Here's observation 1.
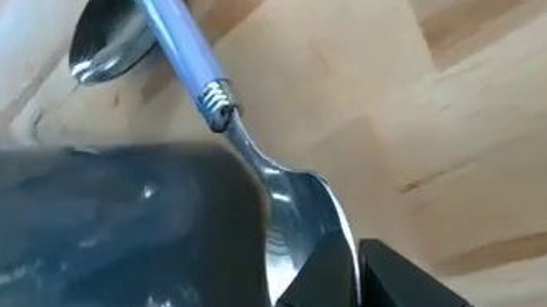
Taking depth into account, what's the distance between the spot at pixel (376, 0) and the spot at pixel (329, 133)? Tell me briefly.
approx 37 mm

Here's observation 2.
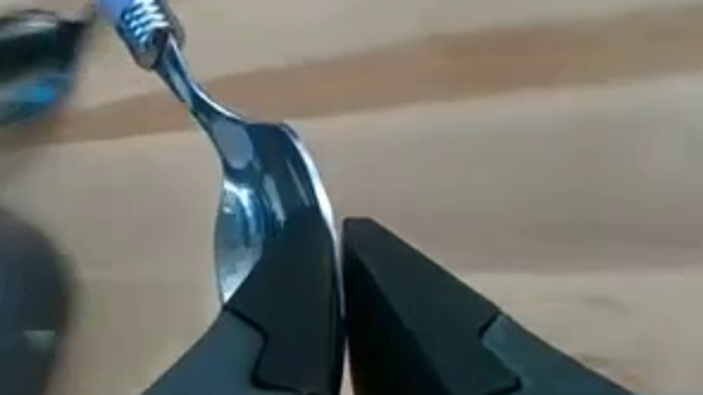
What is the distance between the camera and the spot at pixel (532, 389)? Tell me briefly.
Roughly 64 mm from the viewpoint.

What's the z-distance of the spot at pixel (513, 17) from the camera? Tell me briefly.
The camera is 196 mm from the spot at pixel (513, 17).

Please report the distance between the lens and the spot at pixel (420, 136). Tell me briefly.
Its depth is about 204 mm.

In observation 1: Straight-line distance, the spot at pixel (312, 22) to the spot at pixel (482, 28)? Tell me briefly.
Somewhere around 48 mm.

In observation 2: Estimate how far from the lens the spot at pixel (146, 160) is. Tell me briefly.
The camera is 233 mm from the spot at pixel (146, 160).

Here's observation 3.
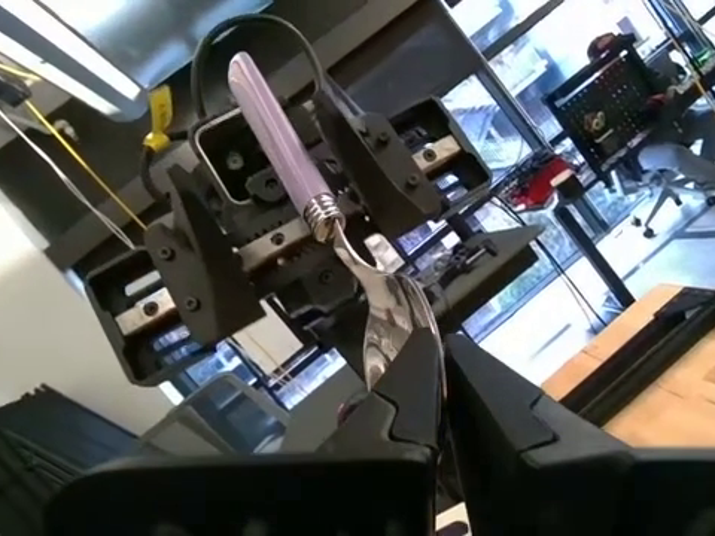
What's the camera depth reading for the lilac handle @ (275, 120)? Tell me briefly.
147 mm.

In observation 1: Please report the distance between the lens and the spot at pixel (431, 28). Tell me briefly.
It's 122 mm away.

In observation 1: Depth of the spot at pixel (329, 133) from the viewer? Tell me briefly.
Approximately 146 mm.

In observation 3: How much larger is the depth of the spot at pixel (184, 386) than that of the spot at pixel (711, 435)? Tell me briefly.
2907 mm behind.

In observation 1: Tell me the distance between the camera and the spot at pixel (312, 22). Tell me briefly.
Roughly 146 mm from the viewpoint.

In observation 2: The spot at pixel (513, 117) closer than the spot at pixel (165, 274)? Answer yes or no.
yes

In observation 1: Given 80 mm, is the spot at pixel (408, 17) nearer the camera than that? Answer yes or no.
no

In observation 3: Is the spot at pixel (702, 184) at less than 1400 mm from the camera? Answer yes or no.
no

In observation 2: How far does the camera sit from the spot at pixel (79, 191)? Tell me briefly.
About 241 mm.

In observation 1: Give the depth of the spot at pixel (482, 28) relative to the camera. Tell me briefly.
About 114 mm from the camera.

